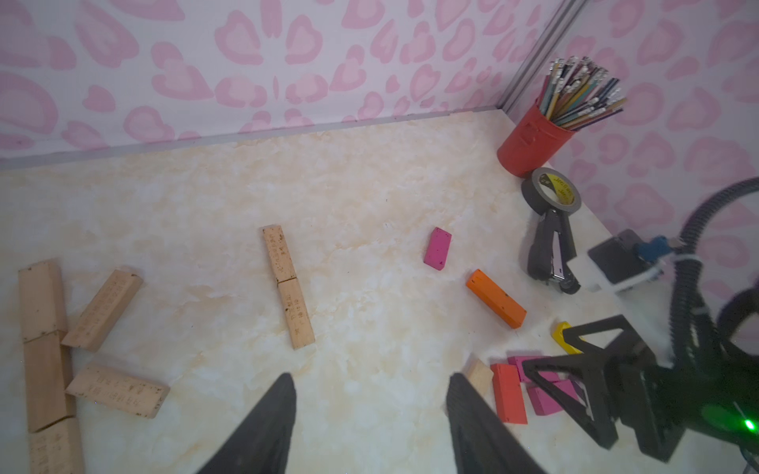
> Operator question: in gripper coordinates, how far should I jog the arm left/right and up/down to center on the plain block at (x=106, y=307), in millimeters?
Aligning the claw with the plain block at (x=106, y=307) in the end effector's frame takes 272 millimeters left and 96 millimeters down.
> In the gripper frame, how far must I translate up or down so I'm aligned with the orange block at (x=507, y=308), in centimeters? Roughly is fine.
The up/down offset of the orange block at (x=507, y=308) from the tool axis, in the gripper's frame, is 17 centimeters down.
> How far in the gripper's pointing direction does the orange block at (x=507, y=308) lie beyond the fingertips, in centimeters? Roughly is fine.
Roughly 23 centimeters ahead of the tips.
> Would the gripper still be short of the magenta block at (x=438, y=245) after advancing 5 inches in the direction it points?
Yep.
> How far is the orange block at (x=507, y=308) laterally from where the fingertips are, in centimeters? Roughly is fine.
20 centimeters right or so.
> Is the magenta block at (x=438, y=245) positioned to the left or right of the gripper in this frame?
Should be right.
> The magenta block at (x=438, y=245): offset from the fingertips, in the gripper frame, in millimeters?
Shift 104 millimeters right, 110 millimeters down and 295 millimeters forward.
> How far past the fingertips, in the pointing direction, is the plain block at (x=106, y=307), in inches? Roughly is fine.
6 inches or so.
